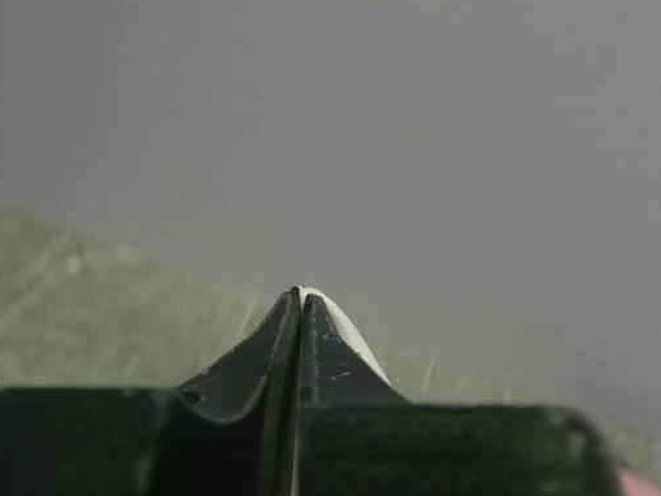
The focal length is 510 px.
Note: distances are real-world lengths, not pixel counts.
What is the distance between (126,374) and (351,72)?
36.9 cm

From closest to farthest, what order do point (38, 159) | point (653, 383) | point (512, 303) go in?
point (38, 159) → point (512, 303) → point (653, 383)

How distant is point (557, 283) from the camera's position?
584 mm

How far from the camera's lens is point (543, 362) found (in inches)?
28.65

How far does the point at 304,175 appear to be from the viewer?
0.490 m

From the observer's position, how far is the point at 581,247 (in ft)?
1.752

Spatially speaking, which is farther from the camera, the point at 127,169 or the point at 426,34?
the point at 127,169

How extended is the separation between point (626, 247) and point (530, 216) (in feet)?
0.382

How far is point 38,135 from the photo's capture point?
1.574 ft

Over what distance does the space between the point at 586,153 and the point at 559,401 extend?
20.82 inches

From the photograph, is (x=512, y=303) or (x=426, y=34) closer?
(x=426, y=34)

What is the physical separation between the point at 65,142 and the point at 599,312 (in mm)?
628

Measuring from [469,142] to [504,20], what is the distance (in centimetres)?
10.9

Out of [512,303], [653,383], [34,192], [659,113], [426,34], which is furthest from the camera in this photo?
[653,383]

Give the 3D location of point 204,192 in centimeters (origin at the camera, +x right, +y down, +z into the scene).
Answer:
(-12.9, -5.7, 52.0)

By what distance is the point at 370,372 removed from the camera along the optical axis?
0.090 metres

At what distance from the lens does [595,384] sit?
768 millimetres

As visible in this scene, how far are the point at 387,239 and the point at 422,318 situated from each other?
0.538ft

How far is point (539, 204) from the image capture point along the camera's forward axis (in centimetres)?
49.3

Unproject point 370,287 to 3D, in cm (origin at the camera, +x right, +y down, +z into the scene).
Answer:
(4.9, 4.8, 62.0)

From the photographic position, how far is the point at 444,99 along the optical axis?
1.356ft

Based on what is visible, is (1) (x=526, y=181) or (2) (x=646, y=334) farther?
(2) (x=646, y=334)

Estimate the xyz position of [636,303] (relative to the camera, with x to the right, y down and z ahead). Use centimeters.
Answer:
(36.3, 6.5, 60.2)
